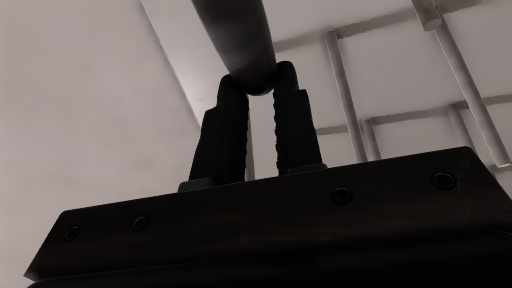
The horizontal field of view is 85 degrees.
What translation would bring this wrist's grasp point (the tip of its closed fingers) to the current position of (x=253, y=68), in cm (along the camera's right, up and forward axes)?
(-0.3, 0.1, -2.7)

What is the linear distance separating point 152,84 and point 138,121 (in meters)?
0.057

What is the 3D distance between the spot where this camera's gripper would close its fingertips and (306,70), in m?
0.138

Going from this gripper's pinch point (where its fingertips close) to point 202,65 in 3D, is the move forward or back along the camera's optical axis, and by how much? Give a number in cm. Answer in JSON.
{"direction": "forward", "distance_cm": 12.4}

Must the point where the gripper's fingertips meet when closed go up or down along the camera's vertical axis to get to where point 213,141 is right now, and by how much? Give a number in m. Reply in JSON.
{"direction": "down", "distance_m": 0.032}

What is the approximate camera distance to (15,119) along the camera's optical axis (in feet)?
1.121

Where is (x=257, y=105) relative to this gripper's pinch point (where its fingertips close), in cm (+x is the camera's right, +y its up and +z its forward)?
(-0.1, 0.9, 15.0)

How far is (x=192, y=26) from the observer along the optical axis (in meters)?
0.253

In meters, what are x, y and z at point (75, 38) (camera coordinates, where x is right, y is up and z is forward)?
(-0.178, 0.104, 0.277)

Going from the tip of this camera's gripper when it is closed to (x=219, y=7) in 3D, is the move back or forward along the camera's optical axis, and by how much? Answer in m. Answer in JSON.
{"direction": "back", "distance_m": 0.059}

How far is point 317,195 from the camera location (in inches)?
2.52

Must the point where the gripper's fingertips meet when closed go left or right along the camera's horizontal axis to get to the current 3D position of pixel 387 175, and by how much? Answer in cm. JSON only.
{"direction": "right", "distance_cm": 2.7}

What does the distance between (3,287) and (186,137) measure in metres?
0.666

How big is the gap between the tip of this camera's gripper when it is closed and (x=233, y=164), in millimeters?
62

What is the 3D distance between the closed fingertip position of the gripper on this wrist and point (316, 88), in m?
0.150

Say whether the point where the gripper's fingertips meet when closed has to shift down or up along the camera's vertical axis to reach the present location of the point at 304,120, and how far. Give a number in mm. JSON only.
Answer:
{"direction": "down", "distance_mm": 24}

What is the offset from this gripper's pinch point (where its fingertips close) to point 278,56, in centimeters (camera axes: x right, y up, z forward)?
(1.9, 5.1, 11.6)

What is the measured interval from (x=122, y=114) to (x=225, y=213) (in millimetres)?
308

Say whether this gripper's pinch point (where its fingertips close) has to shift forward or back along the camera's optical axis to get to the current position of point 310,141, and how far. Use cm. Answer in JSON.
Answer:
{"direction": "back", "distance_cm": 5.6}

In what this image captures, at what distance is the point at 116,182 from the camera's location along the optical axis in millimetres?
406
